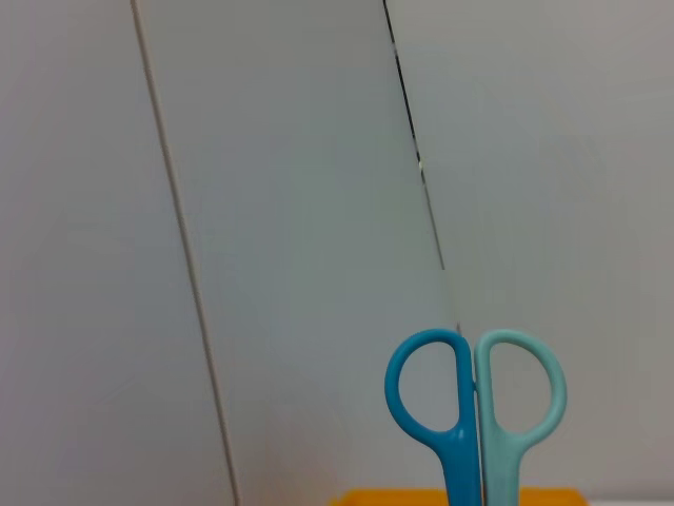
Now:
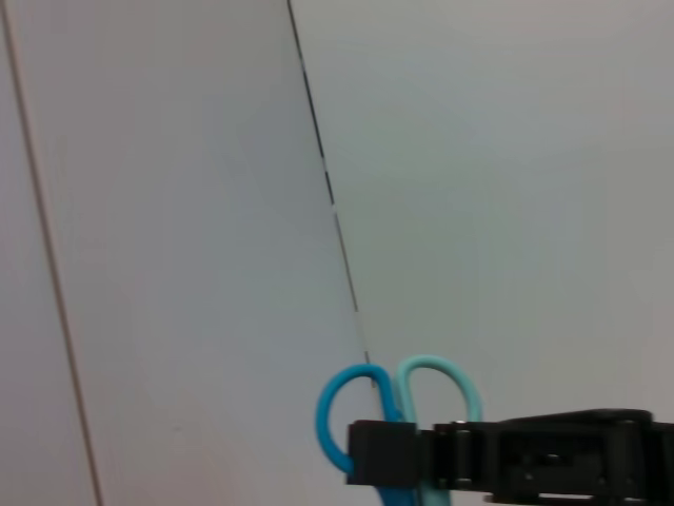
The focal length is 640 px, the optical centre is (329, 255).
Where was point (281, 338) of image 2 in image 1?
[367, 320]
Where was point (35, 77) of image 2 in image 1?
[147, 75]
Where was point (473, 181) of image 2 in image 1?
[555, 162]
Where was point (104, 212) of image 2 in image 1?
[210, 201]
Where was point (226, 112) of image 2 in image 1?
[312, 101]
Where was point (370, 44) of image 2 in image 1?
[447, 27]
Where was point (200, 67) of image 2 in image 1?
[288, 59]
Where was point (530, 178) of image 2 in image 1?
[615, 157]
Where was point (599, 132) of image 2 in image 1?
out of view
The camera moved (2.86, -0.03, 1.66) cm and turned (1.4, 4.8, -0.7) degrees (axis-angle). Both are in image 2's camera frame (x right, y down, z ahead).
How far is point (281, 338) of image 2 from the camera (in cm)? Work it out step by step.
Same point in image 1: (367, 320)
Lens distortion: small
Corrected for the turn = (367, 320) rotated by (-1.4, -4.8, 0.7) degrees = (312, 336)
Parallax in x = 312 − 281 = 31 px
Pixels from centre = 312 − 329 = -17 px
Depth = (focal length × move right − pixels from centre × move ahead) ÷ parallax = (640 × 2.86 − (-17) × 1.66) ÷ 31 = (1830.4 − (-28.22)) ÷ 31 = 1858.62 ÷ 31 = 60.0 cm
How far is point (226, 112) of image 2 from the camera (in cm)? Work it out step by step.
Same point in image 1: (312, 101)
Lens distortion: small
Corrected for the turn = (312, 101) rotated by (-1.4, -4.8, 0.7) degrees = (260, 116)
Parallax in x = 260 − 226 = 34 px
Pixels from centre = 260 − 329 = -69 px
Depth = (focal length × move right − pixels from centre × move ahead) ÷ parallax = (640 × 2.86 − (-69) × 1.66) ÷ 34 = (1830.4 − (-114.54)) ÷ 34 = 1944.94 ÷ 34 = 57.2 cm
